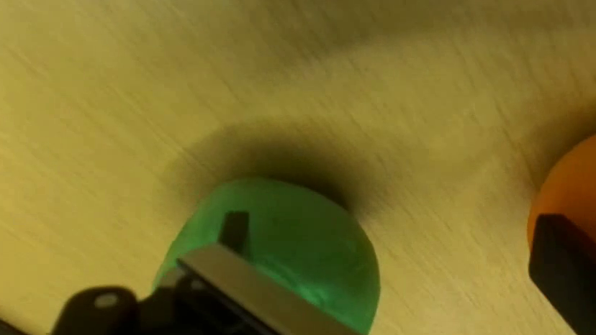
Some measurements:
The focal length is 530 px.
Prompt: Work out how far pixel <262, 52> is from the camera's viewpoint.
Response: 17.2cm.

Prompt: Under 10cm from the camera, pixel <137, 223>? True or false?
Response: False.

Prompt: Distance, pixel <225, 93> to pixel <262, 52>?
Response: 2.3cm.

